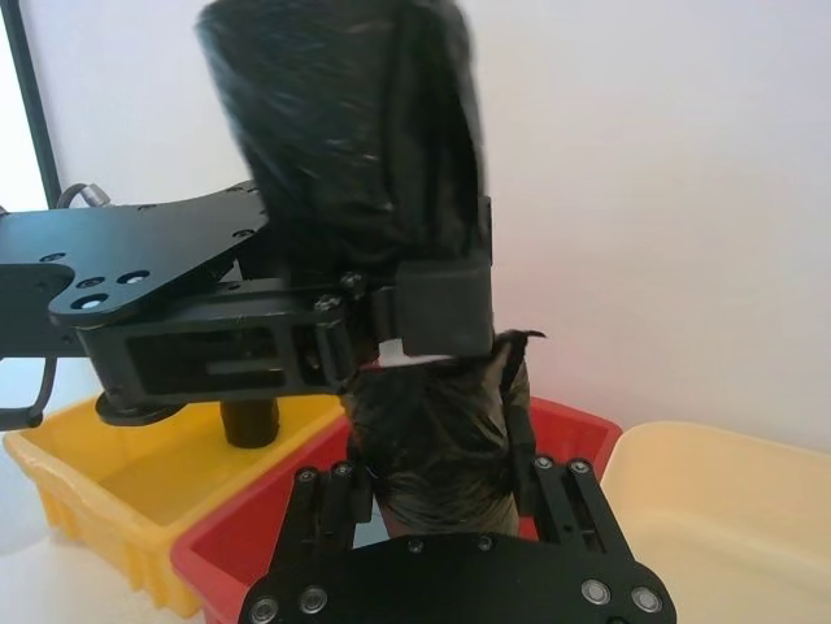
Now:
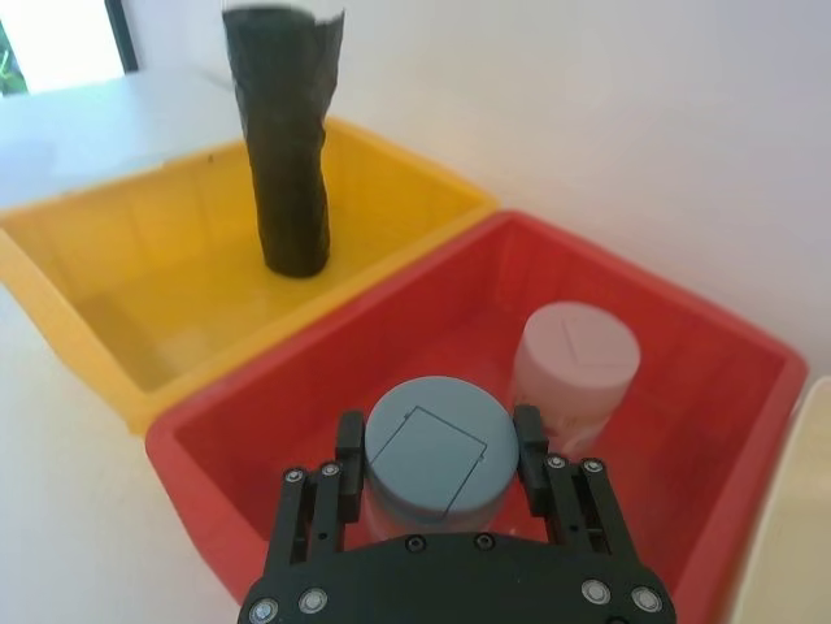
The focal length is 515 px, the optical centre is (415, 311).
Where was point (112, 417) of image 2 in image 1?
[112, 582]
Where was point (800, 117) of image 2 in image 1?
[576, 278]
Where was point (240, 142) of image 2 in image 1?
hidden
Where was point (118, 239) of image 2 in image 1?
[106, 438]
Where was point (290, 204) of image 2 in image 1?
hidden
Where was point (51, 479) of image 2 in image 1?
out of view
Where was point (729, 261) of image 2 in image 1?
[571, 376]
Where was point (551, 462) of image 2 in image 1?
on the gripper
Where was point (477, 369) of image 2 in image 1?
hidden
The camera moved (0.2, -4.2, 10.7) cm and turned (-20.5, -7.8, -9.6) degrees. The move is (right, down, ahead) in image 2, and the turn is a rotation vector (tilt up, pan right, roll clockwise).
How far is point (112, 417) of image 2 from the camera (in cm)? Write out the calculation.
Same point in image 1: (112, 582)
Lens distortion: small
Without the rotation = (112, 582) rotated by (20.5, 7.8, 9.6) degrees = (202, 328)
Disparity in x = 202 - 112 = 90 px
Pixels from centre = 202 - 415 = -213 px
Depth = (focal length * move right - pixels from centre * move ahead) / disparity = (515 * 0.2 - (-213) * 10.7) / 90 = (103 - (-2279.1)) / 90 = 2382.1 / 90 = 26.5 cm
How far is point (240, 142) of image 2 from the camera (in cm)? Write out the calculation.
Same point in image 1: hidden, so can't triangulate
Depth: about 35.7 cm
